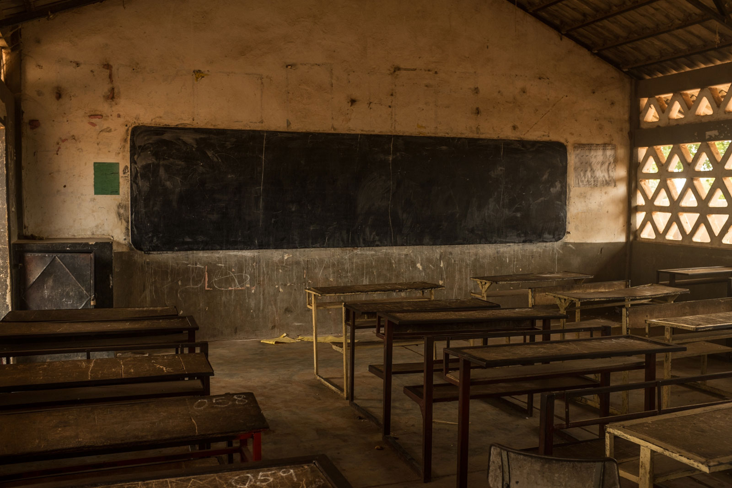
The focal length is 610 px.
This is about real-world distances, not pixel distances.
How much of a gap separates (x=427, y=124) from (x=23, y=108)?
383 cm

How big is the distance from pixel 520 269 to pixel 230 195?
3377mm

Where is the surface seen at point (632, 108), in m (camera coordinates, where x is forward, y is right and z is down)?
(7.43, 3.22, -1.64)

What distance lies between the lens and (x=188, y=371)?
8.32 ft

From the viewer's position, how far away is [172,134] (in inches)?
224

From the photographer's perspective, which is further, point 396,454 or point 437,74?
point 437,74

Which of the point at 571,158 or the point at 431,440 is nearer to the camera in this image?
the point at 431,440

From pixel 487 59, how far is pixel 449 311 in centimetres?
393

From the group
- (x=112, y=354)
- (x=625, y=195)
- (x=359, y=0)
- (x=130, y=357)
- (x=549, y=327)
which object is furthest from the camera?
(x=625, y=195)

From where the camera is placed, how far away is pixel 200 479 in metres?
1.52

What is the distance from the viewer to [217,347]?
226 inches

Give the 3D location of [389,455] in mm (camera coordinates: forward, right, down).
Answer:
(3277, 126, 1128)

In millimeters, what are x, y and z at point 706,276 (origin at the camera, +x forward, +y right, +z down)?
(5980, 3313, 321)

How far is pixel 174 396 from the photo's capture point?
2.81 metres

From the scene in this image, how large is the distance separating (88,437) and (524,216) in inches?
233

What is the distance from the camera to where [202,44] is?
18.9 feet

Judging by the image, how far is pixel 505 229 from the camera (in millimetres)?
6949

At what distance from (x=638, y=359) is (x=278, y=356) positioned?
2942mm

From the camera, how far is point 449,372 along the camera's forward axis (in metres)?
3.09

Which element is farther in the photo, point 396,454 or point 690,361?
point 690,361

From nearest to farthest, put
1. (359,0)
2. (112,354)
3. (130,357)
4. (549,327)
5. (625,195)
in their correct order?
(130,357), (549,327), (112,354), (359,0), (625,195)

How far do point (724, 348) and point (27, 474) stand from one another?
436cm

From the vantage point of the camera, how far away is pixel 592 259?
7.41m
